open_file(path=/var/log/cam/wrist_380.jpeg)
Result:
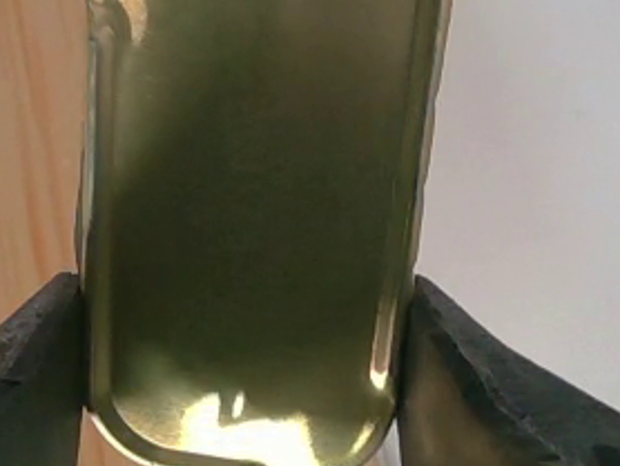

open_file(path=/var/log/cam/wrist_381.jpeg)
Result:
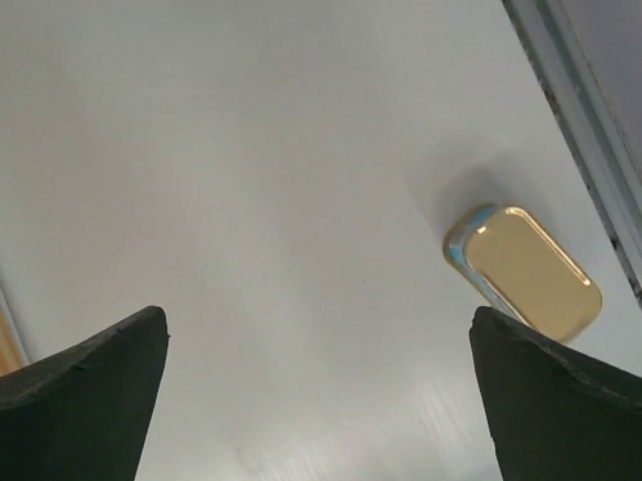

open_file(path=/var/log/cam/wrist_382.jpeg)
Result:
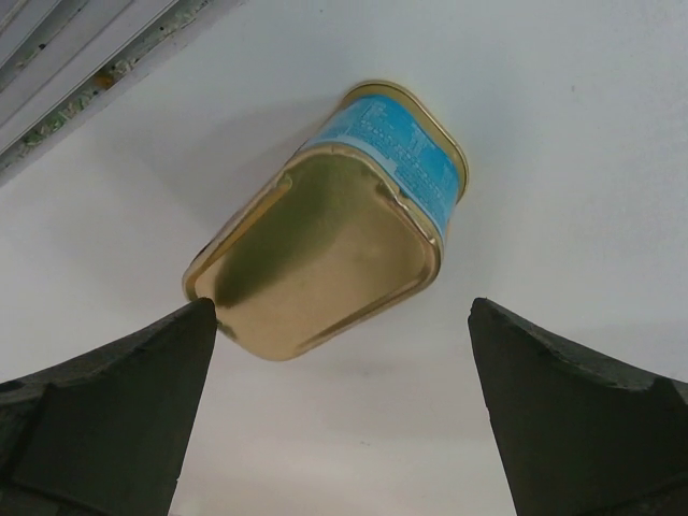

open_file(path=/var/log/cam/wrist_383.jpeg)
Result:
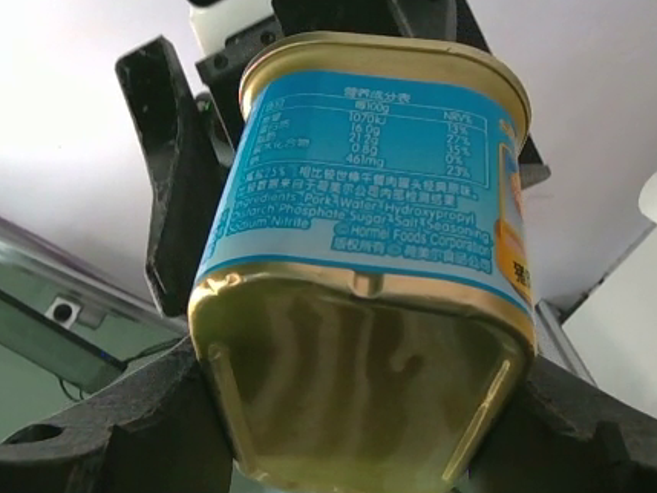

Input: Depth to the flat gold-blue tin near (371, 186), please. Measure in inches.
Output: 3.5 inches
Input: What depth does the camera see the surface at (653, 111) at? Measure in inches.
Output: 29.0 inches
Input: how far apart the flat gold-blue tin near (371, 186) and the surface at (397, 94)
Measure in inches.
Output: 0.8 inches
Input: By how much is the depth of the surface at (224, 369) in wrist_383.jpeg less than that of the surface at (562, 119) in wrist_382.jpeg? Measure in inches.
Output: 1.3 inches
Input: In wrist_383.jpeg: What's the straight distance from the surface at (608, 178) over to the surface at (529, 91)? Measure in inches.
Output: 6.8 inches
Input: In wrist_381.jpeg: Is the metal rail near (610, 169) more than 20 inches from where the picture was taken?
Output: no
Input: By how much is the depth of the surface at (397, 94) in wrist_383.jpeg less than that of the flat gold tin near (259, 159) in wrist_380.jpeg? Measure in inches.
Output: 0.9 inches
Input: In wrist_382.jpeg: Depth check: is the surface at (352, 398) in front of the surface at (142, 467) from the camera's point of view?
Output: no
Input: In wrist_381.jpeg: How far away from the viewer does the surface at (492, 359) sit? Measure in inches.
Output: 5.1 inches
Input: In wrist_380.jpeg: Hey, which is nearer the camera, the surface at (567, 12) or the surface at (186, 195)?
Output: the surface at (186, 195)
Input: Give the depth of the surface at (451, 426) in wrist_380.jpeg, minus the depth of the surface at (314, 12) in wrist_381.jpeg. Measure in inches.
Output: -9.9 inches
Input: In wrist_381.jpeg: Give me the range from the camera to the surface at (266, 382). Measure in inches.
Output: 14.6 inches
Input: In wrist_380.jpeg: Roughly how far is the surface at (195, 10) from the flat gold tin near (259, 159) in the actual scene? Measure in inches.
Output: 0.9 inches
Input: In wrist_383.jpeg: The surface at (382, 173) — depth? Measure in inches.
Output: 3.5 inches
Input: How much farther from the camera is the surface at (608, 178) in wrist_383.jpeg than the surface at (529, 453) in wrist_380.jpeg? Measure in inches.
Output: 27.6 inches
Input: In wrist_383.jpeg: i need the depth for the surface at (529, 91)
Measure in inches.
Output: 28.5 inches
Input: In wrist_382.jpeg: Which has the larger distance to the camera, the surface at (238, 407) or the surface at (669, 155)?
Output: the surface at (238, 407)
